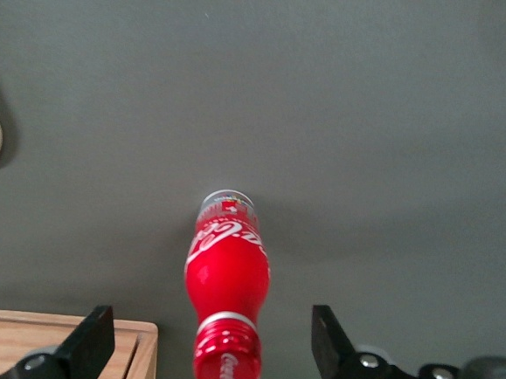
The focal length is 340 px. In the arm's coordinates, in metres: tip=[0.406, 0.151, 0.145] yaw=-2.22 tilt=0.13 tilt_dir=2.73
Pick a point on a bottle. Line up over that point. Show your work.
Bottle: at (226, 292)
Where the gripper would land: (209, 311)
Gap right in the image ≈ 0.008 m
Gap up in the image ≈ 0.006 m
Image right, in the arm's axes = (cos(yaw), sin(yaw)) = (cos(-2.22), sin(-2.22)) = (-0.605, -0.797)
Image up, in the arm's axes = (-sin(yaw), cos(yaw)) = (0.797, -0.605)
Move = gap right × image right + gap up × image up = 0.008 × (-0.605, -0.797) + 0.006 × (0.797, -0.605) = (0.000, -0.010) m
Target = tip + move = (0.406, 0.151) + (0.000, -0.010) = (0.406, 0.141) m
Length of the move = √(0.000² + (-0.010)²) = 0.010 m
Lined up already (within 0.02 m)? 0.010 < 0.02, so yes
